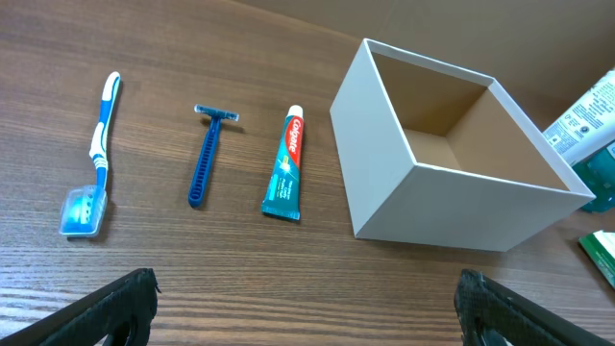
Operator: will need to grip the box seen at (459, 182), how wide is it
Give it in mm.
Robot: 221 mm or so.
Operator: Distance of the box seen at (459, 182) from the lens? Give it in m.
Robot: It's roughly 0.231 m from the lens.
